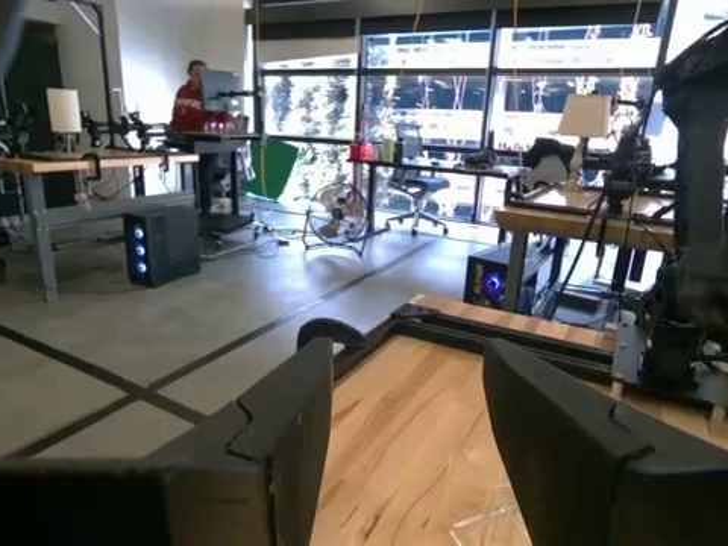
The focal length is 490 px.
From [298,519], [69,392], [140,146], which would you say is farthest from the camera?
[140,146]

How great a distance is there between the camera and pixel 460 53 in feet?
14.171

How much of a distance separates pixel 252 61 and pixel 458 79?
2.231 meters

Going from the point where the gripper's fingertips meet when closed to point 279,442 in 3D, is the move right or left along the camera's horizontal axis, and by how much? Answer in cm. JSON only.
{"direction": "left", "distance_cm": 2.2}

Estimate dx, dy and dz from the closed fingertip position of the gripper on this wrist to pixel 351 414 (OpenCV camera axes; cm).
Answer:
(-2.5, 13.9, 44.0)

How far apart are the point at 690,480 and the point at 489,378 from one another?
54mm

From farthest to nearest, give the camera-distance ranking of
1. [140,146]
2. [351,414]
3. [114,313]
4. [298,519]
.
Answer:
[140,146] > [114,313] > [351,414] > [298,519]

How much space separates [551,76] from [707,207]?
4.026m

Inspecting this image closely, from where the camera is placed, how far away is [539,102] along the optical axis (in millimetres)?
4142

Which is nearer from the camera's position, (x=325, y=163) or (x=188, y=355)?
(x=188, y=355)

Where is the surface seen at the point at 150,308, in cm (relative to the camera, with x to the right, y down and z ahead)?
(-128.1, 21.4, 295.1)

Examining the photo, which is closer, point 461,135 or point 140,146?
point 140,146

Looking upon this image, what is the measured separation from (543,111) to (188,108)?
9.682ft

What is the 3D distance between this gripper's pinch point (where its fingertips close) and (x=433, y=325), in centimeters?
66.4

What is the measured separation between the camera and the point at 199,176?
4045mm

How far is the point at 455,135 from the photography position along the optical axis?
447.7cm

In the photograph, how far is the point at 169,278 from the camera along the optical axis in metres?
3.395

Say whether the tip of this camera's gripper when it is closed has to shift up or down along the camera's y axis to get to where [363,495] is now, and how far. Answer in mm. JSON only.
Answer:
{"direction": "down", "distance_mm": 176}

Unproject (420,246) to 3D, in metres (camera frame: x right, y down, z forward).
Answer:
(0.525, -0.245, 4.553)

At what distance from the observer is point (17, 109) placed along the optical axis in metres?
3.125

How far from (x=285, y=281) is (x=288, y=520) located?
3.508 m

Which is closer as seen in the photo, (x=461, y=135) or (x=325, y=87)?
(x=461, y=135)

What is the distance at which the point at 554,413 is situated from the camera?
0.243ft

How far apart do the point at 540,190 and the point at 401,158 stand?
2.120m

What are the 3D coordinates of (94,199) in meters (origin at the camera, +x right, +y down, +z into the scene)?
(-1.821, -0.498, 3.319)

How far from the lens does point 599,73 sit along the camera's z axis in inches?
154.44

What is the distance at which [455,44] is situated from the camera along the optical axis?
4.324 meters
